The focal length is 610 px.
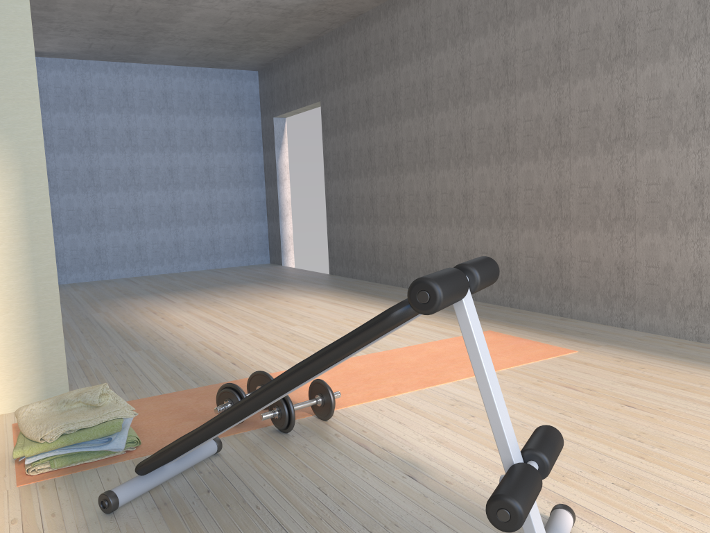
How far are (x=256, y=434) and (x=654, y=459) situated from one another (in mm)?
1452

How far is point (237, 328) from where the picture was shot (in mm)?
4525

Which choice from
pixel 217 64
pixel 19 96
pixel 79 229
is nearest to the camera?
pixel 19 96

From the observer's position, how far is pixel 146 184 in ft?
26.7

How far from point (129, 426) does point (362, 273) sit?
14.8 feet

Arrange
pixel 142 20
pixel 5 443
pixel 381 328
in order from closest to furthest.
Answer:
pixel 381 328
pixel 5 443
pixel 142 20

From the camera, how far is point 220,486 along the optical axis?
6.64 feet

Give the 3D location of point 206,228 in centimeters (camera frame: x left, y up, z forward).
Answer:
(208, 53, 859)

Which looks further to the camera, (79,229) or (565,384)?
(79,229)

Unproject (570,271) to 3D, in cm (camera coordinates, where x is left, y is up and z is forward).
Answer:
(-151, -3, 429)

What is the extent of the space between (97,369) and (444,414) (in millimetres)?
2108

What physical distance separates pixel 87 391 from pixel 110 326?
101 inches

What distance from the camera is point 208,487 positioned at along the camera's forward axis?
2016 mm

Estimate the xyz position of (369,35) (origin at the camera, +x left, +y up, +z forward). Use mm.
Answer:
(-150, 2330, 6196)

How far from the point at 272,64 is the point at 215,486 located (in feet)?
23.7

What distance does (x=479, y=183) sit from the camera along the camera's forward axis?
501cm

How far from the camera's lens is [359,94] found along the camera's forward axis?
6475 mm

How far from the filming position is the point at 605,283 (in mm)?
4050

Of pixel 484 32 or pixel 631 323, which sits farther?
pixel 484 32

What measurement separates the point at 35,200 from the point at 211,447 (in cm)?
149

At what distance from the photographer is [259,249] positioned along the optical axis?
9006 mm

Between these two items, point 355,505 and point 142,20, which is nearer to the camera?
point 355,505

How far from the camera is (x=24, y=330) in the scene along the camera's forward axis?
2.87m
